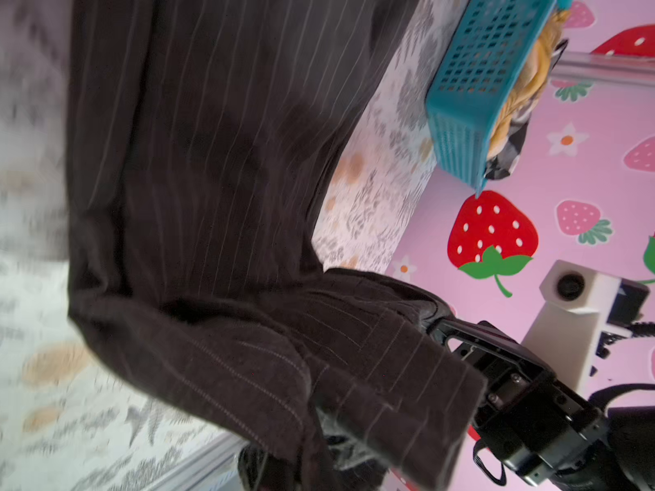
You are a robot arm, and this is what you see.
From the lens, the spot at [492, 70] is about 38 centimetres away.
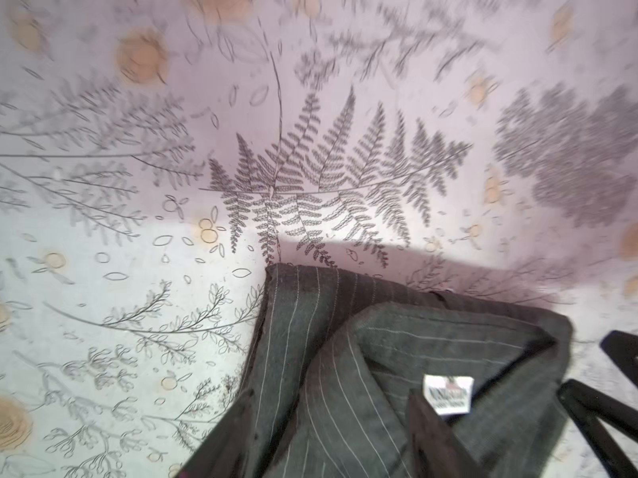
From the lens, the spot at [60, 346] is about 16 centimetres away.
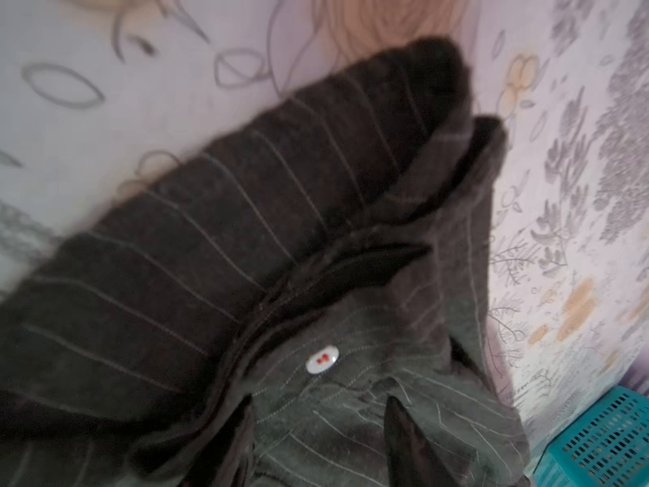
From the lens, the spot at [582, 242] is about 16 centimetres away.
